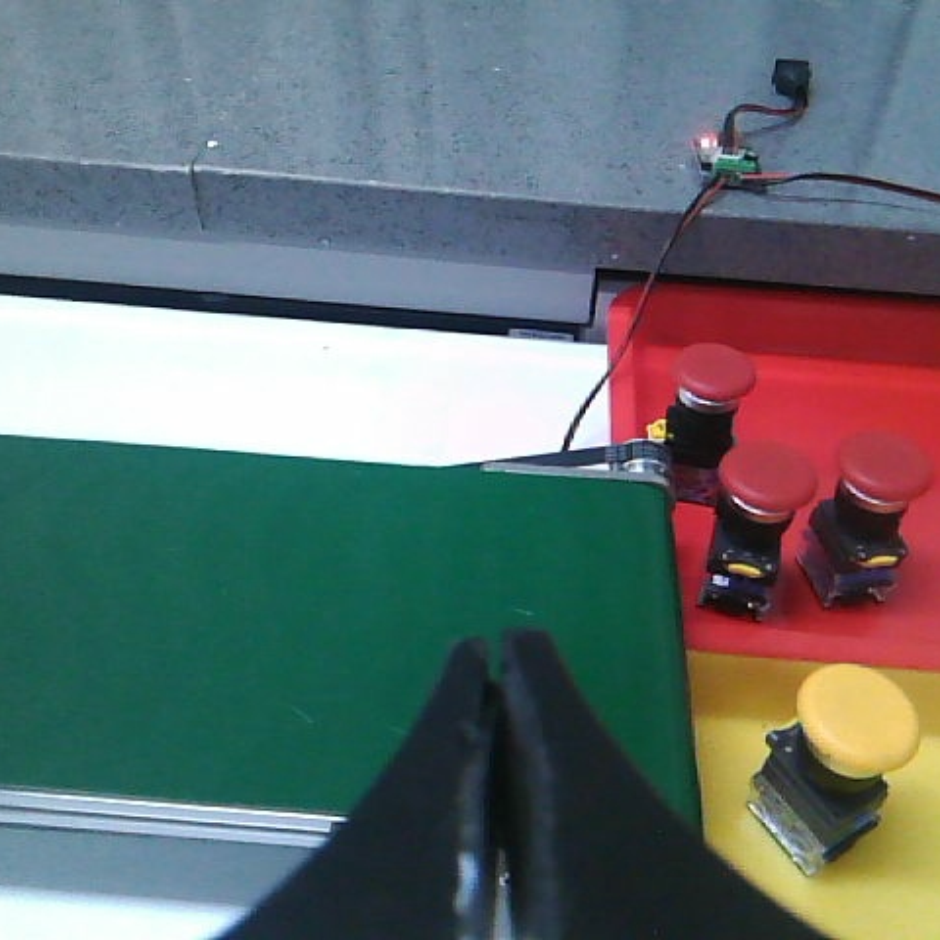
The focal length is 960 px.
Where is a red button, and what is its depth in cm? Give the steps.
Location: (766, 474)
Edges: (724, 454), (812, 498)
Size in the image = √((812 - 724)² + (498 - 454)²) = 98 px
Physical size ≈ 3.8 cm
Depth = focal length × physical size / size in the image = 960 × 3.8 / 98 = 37.2 cm
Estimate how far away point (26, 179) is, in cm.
51.9
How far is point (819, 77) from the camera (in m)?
0.638
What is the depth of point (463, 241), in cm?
52.5
